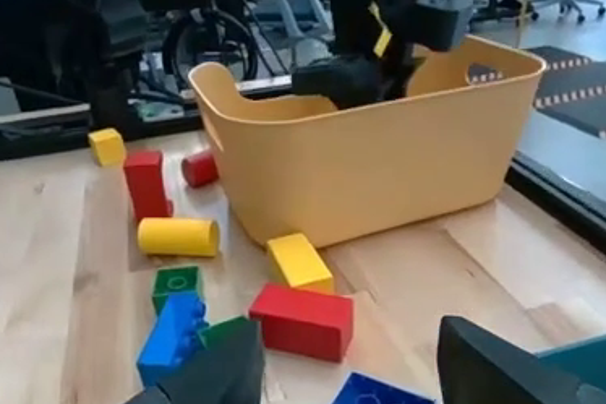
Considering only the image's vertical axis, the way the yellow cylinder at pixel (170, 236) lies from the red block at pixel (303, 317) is up.
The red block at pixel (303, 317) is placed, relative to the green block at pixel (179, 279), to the right in this shot.
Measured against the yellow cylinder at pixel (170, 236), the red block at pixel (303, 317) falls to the right in the image.
